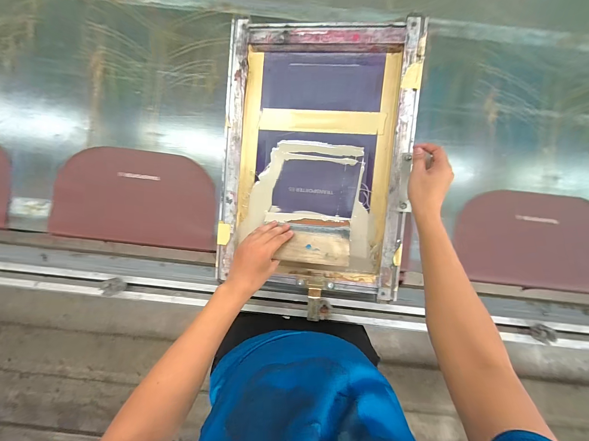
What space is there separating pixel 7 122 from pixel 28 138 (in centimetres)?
6.3

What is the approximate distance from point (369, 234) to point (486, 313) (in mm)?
248

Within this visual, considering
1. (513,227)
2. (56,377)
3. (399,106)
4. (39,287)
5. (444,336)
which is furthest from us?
(56,377)

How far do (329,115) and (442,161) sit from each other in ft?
0.782

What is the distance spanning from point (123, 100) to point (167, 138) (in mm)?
132

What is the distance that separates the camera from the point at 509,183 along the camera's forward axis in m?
0.604

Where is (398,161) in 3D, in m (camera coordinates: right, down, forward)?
(0.210, -0.119, 0.506)

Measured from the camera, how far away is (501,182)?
1.976ft

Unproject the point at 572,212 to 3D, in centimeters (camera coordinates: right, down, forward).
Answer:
(66.2, -2.1, 59.8)

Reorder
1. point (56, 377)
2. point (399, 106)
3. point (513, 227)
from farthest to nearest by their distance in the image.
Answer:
point (56, 377), point (513, 227), point (399, 106)

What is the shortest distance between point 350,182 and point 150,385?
482 millimetres

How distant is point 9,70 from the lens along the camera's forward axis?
0.588 meters

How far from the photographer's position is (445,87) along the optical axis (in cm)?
59.6

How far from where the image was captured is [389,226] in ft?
1.709

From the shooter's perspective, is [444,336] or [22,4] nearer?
[444,336]

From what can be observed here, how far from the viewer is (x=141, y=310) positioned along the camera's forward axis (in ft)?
4.386

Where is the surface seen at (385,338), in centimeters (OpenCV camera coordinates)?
(46.8, 60.7, 129.0)

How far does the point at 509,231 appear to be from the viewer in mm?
772

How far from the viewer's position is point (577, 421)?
1.205 metres

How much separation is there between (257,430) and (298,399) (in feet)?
0.180

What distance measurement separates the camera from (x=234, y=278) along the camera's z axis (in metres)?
0.439

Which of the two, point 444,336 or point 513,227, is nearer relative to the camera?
point 444,336
